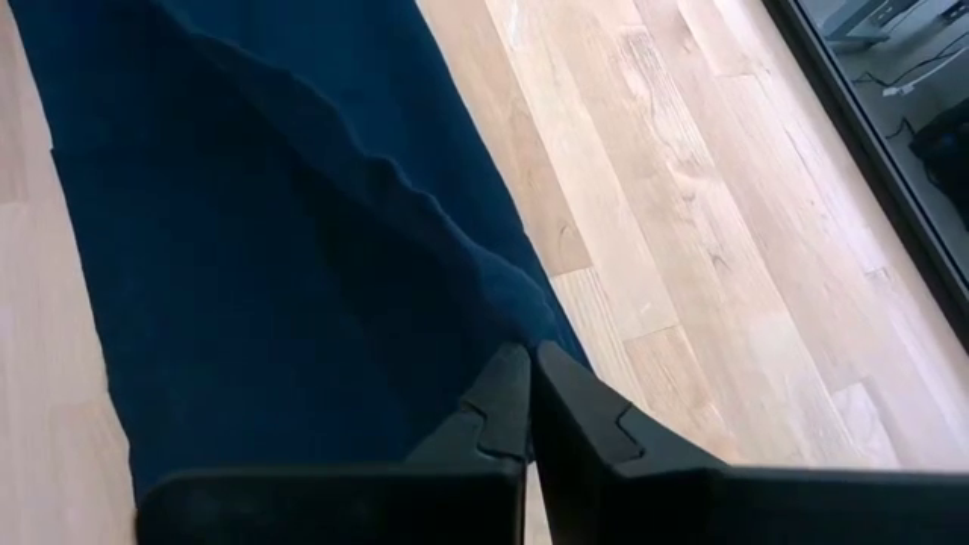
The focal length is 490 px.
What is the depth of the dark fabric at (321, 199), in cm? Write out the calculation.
True size ≈ 21.9 cm
Edges: (81, 261), (488, 157)
Size in pixels = √((488 - 81)² + (261 - 157)²) = 420 px
Depth = focal length · true size / size in pixels = 490 · 21.9 / 420 = 25.6 cm
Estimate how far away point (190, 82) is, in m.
0.273
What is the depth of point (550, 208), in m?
0.319
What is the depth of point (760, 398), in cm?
31.6
